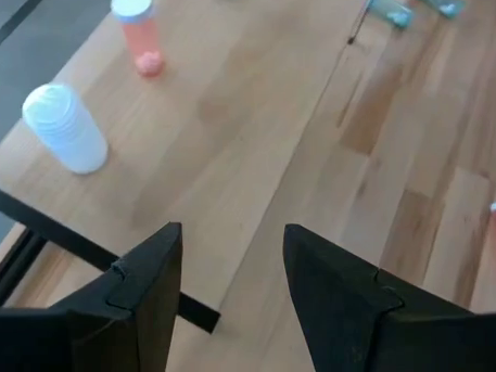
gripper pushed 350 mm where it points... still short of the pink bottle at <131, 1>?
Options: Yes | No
No

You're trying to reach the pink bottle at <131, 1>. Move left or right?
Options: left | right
left

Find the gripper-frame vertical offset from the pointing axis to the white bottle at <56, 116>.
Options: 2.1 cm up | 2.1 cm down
2.1 cm up

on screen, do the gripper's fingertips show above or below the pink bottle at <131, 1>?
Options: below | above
below

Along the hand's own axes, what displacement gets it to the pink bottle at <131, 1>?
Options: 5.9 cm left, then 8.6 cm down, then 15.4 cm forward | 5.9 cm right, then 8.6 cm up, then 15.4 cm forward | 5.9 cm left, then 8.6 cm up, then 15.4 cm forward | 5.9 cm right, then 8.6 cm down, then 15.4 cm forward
5.9 cm left, then 8.6 cm up, then 15.4 cm forward

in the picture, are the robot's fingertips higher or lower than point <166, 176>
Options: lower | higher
lower

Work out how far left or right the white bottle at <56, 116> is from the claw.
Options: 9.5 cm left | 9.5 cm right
9.5 cm left

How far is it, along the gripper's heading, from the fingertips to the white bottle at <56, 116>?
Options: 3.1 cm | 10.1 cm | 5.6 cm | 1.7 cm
10.1 cm

